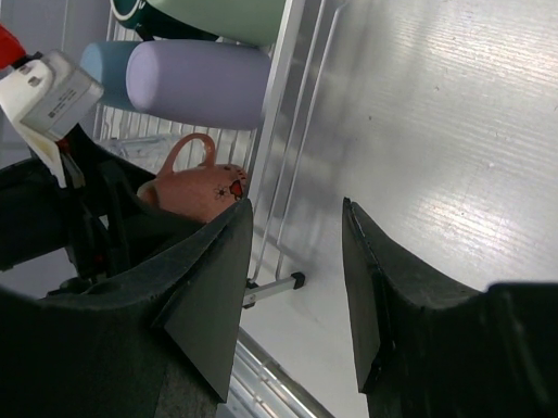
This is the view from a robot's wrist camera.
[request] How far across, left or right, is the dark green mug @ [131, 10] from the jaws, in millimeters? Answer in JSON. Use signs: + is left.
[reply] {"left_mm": 152}
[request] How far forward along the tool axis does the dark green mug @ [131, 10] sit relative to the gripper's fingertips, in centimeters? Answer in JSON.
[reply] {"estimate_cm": 25.2}
